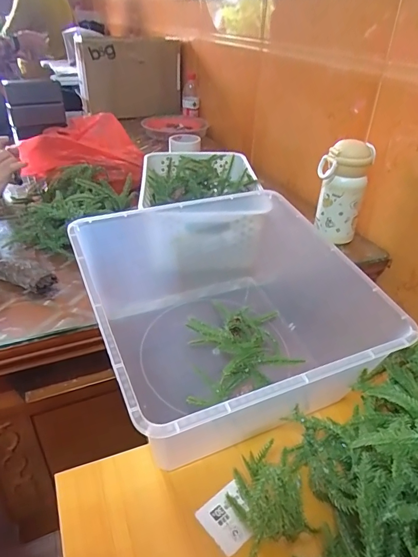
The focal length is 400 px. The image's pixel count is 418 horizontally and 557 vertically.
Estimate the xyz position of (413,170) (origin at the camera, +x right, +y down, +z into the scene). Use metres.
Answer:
(0.353, -0.187, 0.696)

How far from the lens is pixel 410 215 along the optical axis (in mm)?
721

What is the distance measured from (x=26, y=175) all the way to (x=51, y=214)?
0.303 meters

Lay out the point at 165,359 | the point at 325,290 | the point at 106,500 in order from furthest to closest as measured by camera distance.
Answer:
the point at 325,290 → the point at 165,359 → the point at 106,500

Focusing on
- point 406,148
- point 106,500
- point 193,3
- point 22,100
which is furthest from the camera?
point 193,3

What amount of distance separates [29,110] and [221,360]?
0.912 meters

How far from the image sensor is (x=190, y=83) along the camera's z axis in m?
1.568

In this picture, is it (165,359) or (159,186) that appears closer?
(165,359)

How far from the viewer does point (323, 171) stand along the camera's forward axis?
734 mm

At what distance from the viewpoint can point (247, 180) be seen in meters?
0.727

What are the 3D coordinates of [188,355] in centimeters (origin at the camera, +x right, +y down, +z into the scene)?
(-2.7, 10.2, 53.6)

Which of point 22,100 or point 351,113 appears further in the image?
point 351,113

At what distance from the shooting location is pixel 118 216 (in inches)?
20.10

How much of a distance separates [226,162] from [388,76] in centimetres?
33.1

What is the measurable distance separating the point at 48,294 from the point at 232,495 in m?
0.406

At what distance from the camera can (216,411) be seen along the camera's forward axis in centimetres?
31.9

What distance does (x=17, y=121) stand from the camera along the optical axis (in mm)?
1126

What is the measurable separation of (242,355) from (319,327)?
0.452ft

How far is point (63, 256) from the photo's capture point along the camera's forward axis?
709 mm

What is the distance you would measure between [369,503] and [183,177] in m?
0.587

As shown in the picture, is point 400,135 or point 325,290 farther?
point 400,135

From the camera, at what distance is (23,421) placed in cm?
64.6

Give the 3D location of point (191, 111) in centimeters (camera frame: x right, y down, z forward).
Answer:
(-7.1, -68.9, 165.9)
